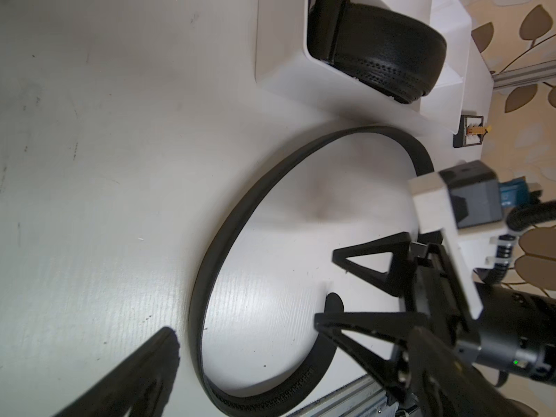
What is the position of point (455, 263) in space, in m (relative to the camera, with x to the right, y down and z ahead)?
(0.131, 0.038, 0.162)

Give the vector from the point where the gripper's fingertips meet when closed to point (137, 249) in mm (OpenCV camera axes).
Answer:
(-118, -19, 100)

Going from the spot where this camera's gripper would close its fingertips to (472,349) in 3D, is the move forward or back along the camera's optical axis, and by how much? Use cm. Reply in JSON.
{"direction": "forward", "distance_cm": 4.3}

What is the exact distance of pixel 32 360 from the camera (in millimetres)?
170

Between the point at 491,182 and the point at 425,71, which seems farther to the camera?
the point at 425,71

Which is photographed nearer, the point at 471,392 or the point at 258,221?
the point at 471,392

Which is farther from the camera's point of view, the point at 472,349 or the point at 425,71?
the point at 425,71

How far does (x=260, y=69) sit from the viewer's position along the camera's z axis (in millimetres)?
222

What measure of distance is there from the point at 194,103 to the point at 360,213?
0.863ft

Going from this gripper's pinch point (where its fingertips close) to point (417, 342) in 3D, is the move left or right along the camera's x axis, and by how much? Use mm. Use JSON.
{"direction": "right", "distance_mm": 46}

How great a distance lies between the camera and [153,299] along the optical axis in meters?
0.21

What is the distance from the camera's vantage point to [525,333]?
0.506ft

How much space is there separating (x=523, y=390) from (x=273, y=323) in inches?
30.55

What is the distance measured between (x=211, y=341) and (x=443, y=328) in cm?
20.5

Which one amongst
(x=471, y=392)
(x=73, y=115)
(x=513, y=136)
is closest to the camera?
(x=471, y=392)

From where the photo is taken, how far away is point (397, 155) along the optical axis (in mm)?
388

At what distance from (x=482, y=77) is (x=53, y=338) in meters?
0.91

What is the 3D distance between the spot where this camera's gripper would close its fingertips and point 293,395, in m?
0.26

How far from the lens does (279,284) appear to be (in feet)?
0.92

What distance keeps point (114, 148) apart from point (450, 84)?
45.3cm

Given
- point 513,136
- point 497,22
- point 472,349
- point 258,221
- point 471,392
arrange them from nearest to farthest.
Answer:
point 471,392, point 472,349, point 258,221, point 497,22, point 513,136

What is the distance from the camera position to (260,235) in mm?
256

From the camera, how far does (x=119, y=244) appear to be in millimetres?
188

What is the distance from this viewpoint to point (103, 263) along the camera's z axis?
184 millimetres

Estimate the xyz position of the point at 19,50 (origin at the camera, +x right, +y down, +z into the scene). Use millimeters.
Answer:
(-153, -88, 149)

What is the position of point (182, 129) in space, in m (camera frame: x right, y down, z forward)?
(-0.079, -0.062, 0.201)

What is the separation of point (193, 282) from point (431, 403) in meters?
0.20
